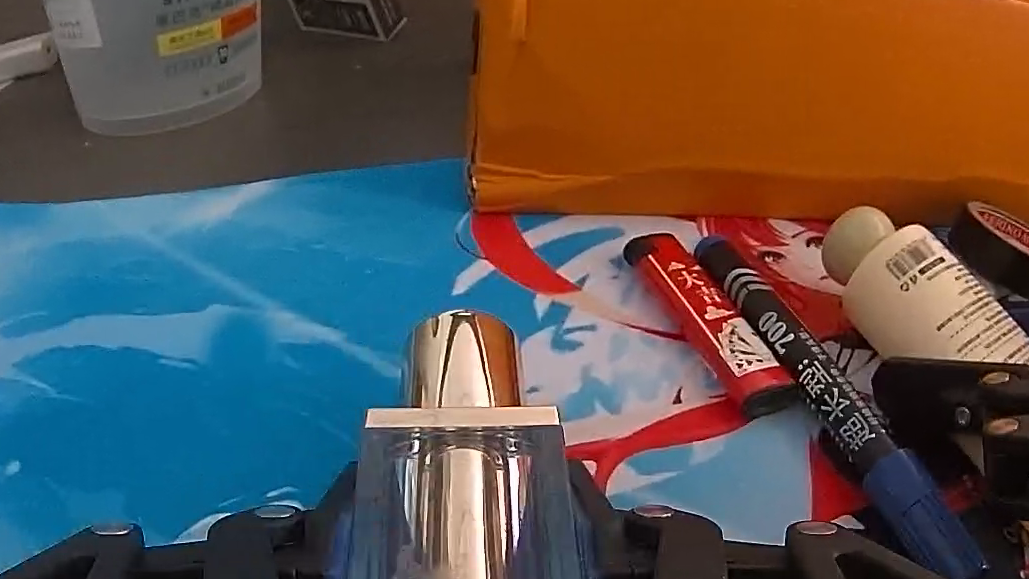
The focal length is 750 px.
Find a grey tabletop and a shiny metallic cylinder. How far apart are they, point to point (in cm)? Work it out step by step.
Grey tabletop: at (370, 88), depth ≈ 39.8 cm
Shiny metallic cylinder: at (465, 490), depth ≈ 10.9 cm
Gap across the image ≈ 15.4 cm
Depth gap = 39.8 - 10.9 = 28.9 cm
Total distance = sqrt(gap across the image^2 + depth gap^2) = sqrt(15.4^2 + 28.9^2) = 32.7 cm
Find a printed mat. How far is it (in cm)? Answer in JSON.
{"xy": [70, 328], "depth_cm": 22.4}
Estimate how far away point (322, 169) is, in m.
0.315
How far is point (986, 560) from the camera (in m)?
0.145
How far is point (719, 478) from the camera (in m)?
0.176
